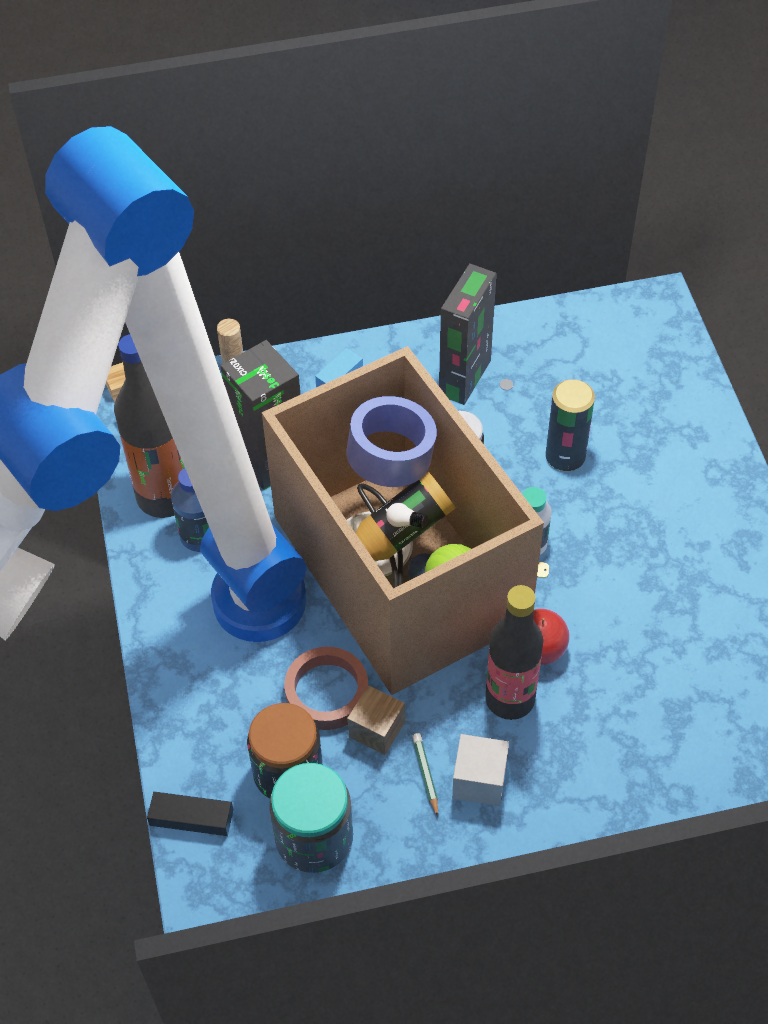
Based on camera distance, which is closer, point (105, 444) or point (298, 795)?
point (105, 444)

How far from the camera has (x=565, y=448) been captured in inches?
80.68

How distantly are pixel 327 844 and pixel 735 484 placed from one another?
74.3 centimetres

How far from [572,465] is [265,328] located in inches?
25.53

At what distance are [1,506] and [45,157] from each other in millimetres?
842

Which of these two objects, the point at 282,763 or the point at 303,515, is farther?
the point at 303,515

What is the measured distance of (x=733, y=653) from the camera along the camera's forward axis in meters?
1.938

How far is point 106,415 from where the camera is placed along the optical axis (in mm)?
2158

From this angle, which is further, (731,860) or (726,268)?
(726,268)

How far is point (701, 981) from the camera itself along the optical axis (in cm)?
195.8

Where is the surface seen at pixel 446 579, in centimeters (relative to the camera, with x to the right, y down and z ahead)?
(6.9, 7.5, 176.4)

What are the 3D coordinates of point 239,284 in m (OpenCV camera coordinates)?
(-0.219, -0.344, 2.412)

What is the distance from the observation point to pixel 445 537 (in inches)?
80.14

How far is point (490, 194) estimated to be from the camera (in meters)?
2.375

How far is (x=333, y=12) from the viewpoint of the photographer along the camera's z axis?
3928 millimetres

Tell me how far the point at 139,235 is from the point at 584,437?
0.861 metres

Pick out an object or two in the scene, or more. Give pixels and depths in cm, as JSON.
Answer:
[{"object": "box", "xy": [466, 333], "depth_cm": 203.8}, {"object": "cylinder", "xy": [229, 339], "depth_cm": 213.1}]

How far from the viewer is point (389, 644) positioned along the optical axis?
181.4 centimetres
